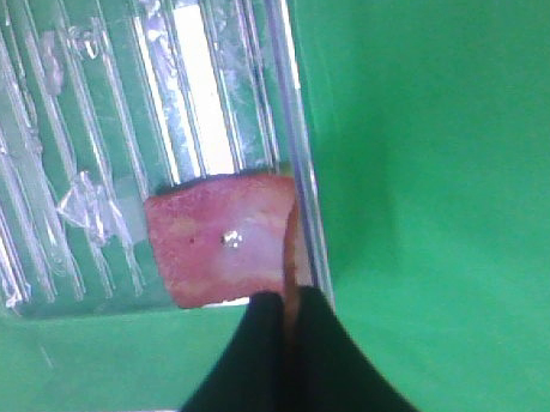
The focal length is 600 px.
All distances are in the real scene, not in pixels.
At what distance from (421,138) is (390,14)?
36 mm

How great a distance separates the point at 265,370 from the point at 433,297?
0.383ft

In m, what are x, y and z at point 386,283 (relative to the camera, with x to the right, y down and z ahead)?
(0.036, 0.025, 0.194)

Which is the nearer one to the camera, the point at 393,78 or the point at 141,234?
the point at 393,78

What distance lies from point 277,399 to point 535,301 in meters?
0.127

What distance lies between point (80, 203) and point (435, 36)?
12.2 centimetres

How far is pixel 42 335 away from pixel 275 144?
116 millimetres

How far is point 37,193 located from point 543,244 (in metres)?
0.160

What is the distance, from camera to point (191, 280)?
19.9cm

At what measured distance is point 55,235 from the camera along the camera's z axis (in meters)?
0.204

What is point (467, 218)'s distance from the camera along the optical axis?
0.181 metres

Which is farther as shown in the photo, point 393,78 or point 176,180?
point 176,180

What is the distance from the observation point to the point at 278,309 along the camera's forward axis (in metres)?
0.108

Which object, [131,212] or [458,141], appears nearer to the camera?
[458,141]

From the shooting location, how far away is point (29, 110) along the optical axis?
187 mm

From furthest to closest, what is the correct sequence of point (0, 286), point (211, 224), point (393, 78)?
point (0, 286)
point (211, 224)
point (393, 78)

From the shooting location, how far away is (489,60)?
16.2 centimetres

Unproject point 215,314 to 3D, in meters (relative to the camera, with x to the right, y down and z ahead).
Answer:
(-0.021, 0.037, 0.208)

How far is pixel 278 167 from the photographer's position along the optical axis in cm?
18.1

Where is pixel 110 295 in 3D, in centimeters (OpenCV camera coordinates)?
(-5.7, 3.1, 21.0)

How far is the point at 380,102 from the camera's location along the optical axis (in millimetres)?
171

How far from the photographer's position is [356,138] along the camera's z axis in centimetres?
17.6

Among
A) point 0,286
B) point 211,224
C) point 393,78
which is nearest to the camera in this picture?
point 393,78
